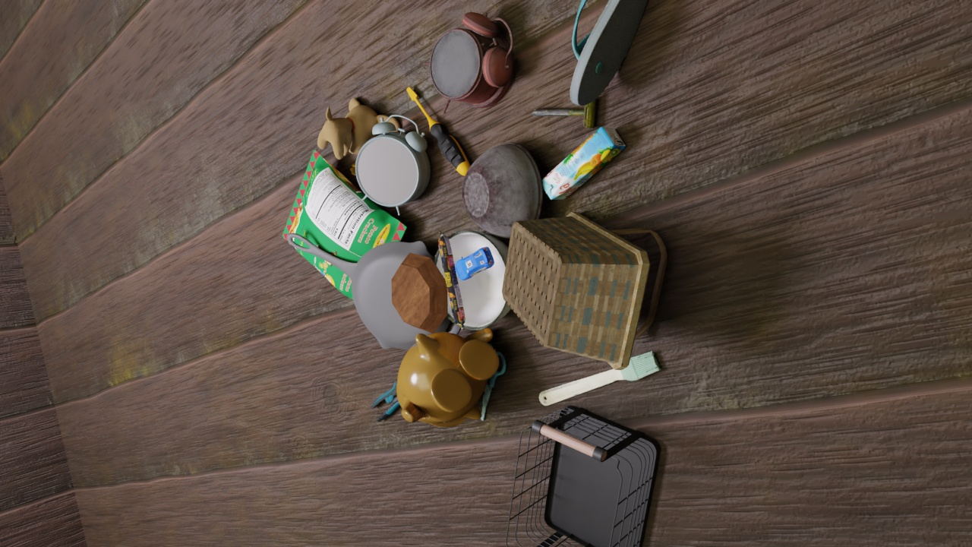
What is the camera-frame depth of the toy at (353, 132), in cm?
121.3
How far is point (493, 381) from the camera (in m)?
1.137
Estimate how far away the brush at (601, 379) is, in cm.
101.8
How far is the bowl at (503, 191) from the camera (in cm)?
102.9
